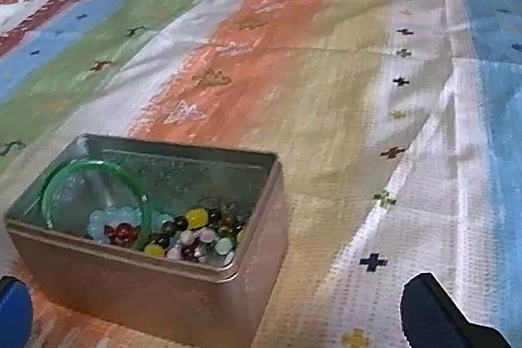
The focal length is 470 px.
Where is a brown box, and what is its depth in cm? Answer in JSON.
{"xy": [198, 305], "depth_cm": 21.2}
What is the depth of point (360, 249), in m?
0.275
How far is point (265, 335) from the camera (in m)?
0.240
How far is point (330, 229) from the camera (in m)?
0.295
